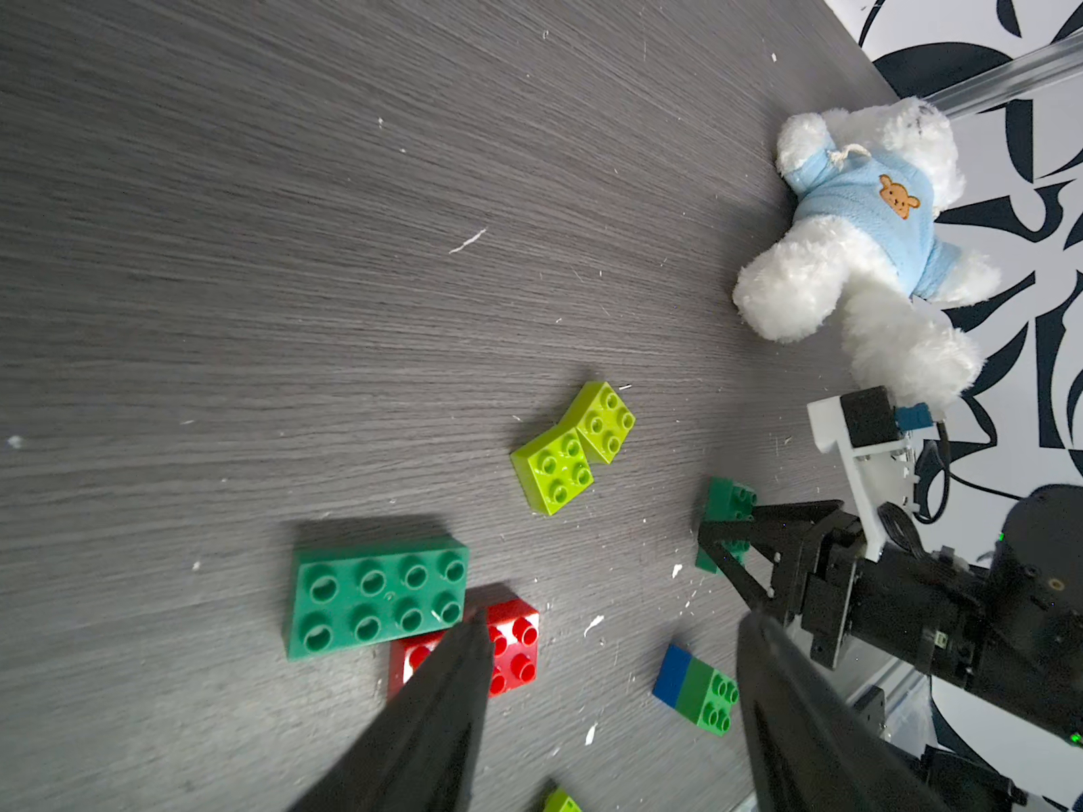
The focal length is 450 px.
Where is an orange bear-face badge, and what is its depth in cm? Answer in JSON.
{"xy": [893, 193], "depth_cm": 37.5}
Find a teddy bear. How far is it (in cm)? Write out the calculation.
Pixel: (866, 164)
Edges: (849, 356), (923, 102)
Span in pixels = √((923 - 849)² + (356 - 102)²) = 265 px
Real span ≈ 22.4 cm
Distance = focal length · real span / span in pixels = 450 · 22.4 / 265 = 38.0 cm
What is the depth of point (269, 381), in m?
0.170
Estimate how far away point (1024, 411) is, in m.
0.612
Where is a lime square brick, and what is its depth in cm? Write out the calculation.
Pixel: (550, 463)
Edges: (521, 484), (585, 457)
Span in pixels = √((585 - 521)² + (484 - 457)²) = 69 px
Real span ≈ 3.5 cm
Distance = focal length · real span / span in pixels = 450 · 3.5 / 69 = 22.8 cm
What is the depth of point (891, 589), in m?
0.246
